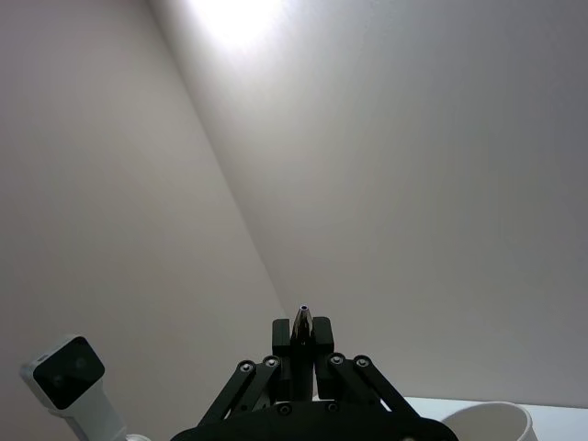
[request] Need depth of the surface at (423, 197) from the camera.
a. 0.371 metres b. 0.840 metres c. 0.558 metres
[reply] c
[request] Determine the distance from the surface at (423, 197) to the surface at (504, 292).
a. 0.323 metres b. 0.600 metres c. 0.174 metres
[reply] c
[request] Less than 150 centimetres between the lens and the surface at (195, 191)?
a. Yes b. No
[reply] a
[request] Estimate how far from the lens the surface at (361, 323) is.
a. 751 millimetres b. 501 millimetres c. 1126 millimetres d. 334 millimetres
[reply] a
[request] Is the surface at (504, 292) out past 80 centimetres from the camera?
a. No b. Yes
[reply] a
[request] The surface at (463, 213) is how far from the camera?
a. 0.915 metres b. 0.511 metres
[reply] b
